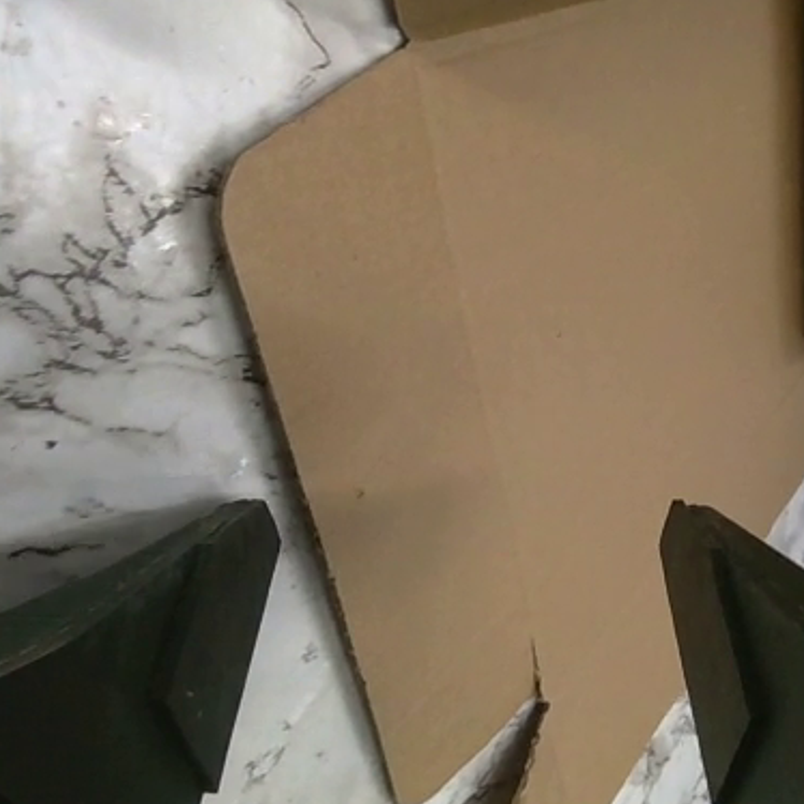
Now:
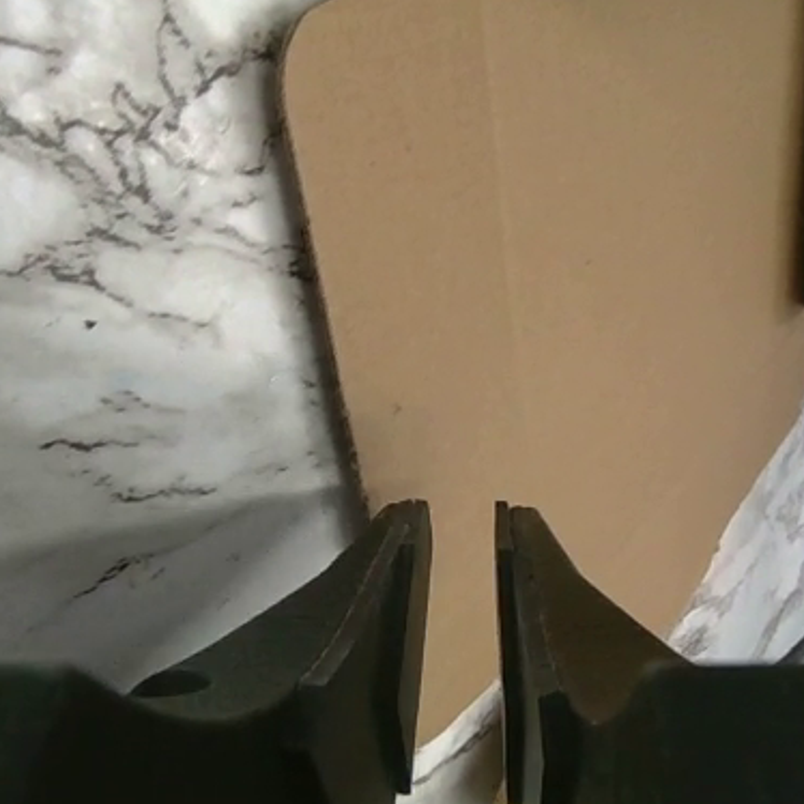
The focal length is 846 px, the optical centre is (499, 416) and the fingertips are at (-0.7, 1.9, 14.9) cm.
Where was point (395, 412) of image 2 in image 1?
[359, 496]
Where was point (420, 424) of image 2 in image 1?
[387, 505]
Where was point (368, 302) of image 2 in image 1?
[322, 398]
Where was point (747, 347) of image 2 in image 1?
[753, 391]
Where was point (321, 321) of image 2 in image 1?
[276, 420]
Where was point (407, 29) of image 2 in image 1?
[346, 151]
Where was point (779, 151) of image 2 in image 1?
[766, 205]
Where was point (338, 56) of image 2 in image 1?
[275, 186]
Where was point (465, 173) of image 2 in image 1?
[415, 271]
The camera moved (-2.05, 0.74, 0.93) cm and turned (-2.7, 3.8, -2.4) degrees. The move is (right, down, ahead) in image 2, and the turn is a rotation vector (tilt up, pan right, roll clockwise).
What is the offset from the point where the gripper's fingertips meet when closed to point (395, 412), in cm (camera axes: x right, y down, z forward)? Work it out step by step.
Match in image 1: (359, 496)
Lens distortion: small
With the camera's turn undone = (359, 496) rotated by (2.7, -3.8, 2.4) degrees = (299, 450)
Disparity in x = 299 - 395 = -96 px
Pixels from centre = 299 - 499 = -200 px
Depth = (focal length * move right - pixels from centre * move ahead) / disparity = (846 * (-2.05) - (-200) * 0.93) / (-96) = (-1734.3 - (-186)) / (-96) = -1548.3 / (-96) = 16.1 cm
Right of the camera = (x - centre x) * depth / focal length = (395 - 499) * 16.1 / 846 = -2.0 cm
Down from the camera = (y - centre y) * depth / focal length = (412 - 416) * 16.1 / 846 = -0.1 cm
Offset = (right, down, depth) - fingertips = (-2.0, -0.1, 16.1) - (-0.7, 1.9, 14.9) = (-1.3, -2.0, 1.2) cm
Between the fingers? no
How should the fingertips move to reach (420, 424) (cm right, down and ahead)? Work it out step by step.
Match in image 1: (387, 505)
Lens distortion: small
With the camera's turn undone = (387, 505) rotated by (2.7, -3.8, 2.4) degrees = (327, 460)
Disparity in x = 327 - 420 = -93 px
Pixels from centre = 327 - 499 = -172 px
Depth = (focal length * move right - pixels from centre * move ahead) / disparity = (846 * (-2.05) - (-172) * 0.93) / (-93) = (-1734.3 - (-159.96)) / (-93) = -1574.34 / (-93) = 16.9 cm
Right of the camera = (x - centre x) * depth / focal length = (420 - 499) * 16.9 / 846 = -1.6 cm
Down from the camera = (y - centre y) * depth / focal length = (424 - 416) * 16.9 / 846 = 0.2 cm
Offset = (right, down, depth) - fingertips = (-1.6, 0.2, 16.9) - (-0.7, 1.9, 14.9) = (-0.9, -1.7, 2.0) cm
Between the fingers? no
